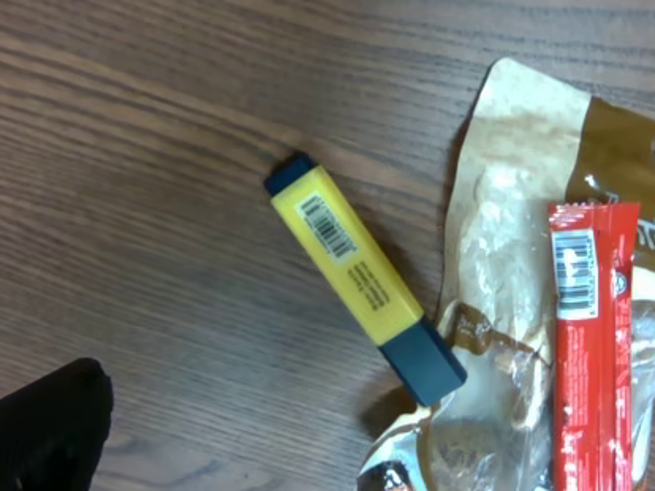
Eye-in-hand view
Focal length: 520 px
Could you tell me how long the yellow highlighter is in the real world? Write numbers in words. twelve centimetres
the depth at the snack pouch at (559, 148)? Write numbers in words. twenty centimetres
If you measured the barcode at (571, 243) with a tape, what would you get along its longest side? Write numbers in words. three centimetres
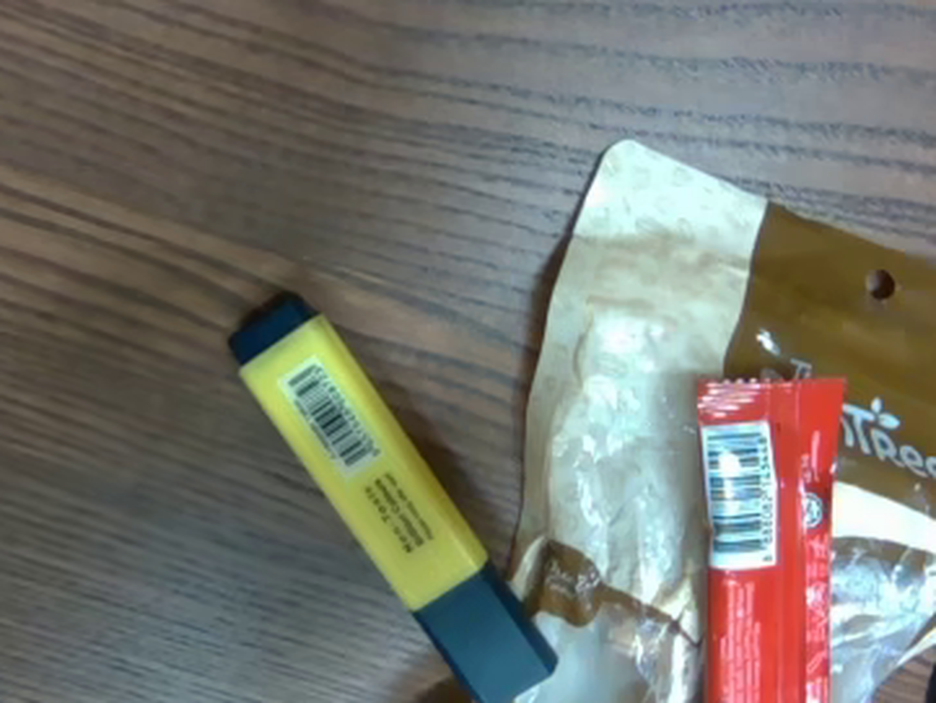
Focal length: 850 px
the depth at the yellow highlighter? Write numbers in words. twenty centimetres
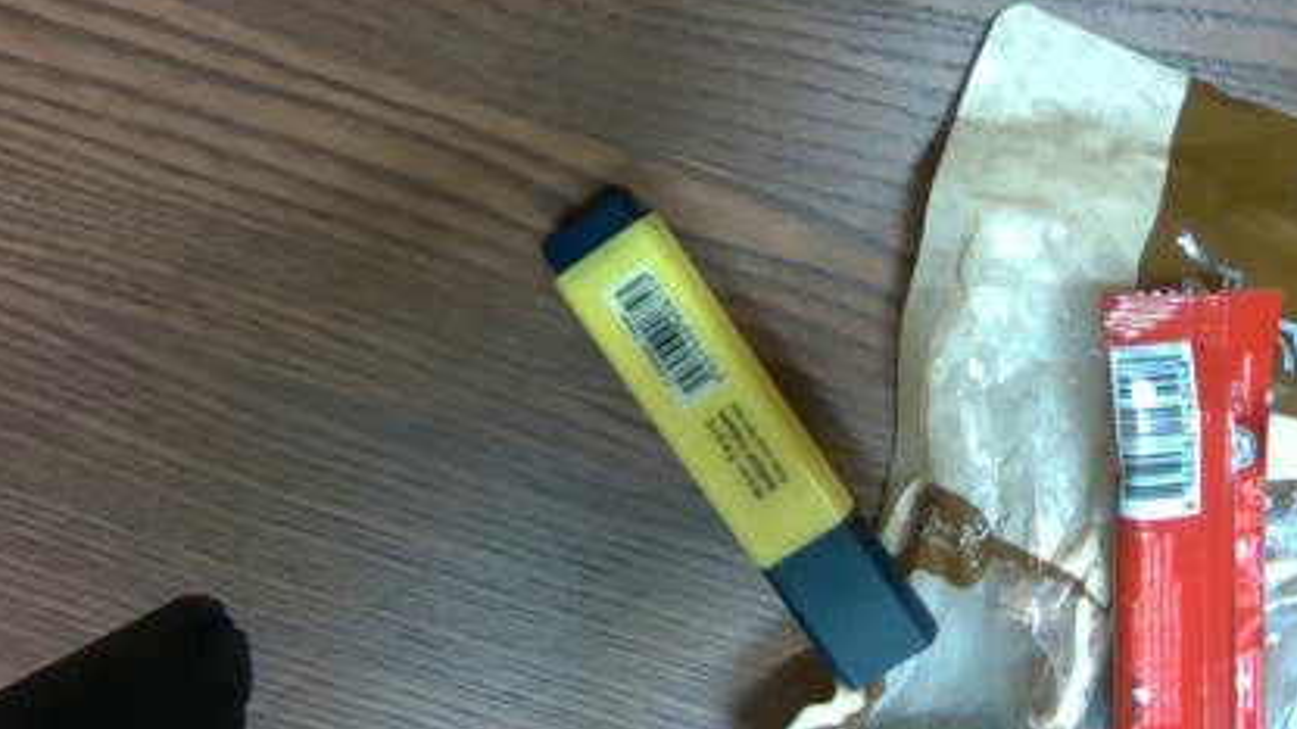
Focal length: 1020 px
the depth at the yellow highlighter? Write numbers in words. twenty centimetres
